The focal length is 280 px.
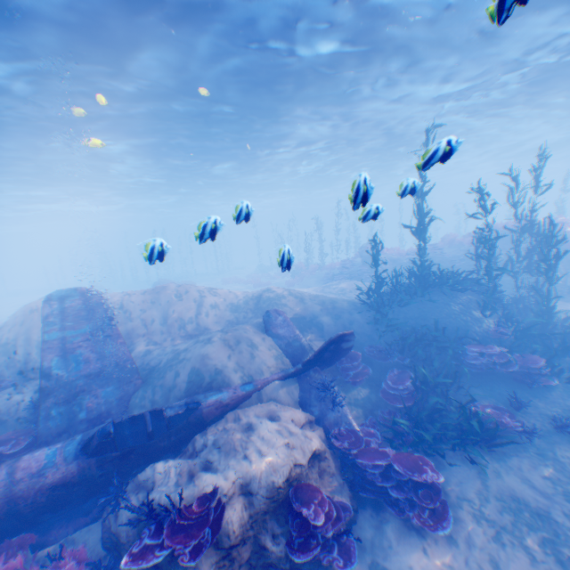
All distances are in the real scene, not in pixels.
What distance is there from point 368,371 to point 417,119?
68.3 ft

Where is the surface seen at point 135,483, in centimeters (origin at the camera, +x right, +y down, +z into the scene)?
(-317, 421, 605)

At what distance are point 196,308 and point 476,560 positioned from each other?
11568 millimetres

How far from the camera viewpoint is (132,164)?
2534cm

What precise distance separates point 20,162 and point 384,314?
1126 inches

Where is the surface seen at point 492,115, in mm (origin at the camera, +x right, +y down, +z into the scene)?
(16407, -13385, 22484)

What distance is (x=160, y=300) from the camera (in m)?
12.9

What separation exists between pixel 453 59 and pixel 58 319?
2064 cm

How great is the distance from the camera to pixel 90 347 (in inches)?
367

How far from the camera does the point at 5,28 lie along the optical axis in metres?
9.40

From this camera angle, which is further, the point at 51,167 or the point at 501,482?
the point at 51,167

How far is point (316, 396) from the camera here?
834 centimetres

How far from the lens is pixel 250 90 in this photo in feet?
49.0

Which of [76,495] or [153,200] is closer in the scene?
[76,495]

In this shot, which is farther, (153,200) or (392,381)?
(153,200)

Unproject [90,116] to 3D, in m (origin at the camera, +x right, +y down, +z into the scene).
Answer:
(-10.84, -9.41, 15.88)

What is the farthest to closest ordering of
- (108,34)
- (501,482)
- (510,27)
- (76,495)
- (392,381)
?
(510,27) > (108,34) > (392,381) > (501,482) > (76,495)

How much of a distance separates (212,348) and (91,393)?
3.69m

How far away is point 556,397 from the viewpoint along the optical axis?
8406 millimetres

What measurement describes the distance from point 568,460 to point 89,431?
37.7ft

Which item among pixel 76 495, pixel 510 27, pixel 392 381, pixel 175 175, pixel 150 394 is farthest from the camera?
pixel 175 175

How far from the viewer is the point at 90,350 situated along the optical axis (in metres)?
9.27

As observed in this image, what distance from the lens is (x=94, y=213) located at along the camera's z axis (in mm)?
51938
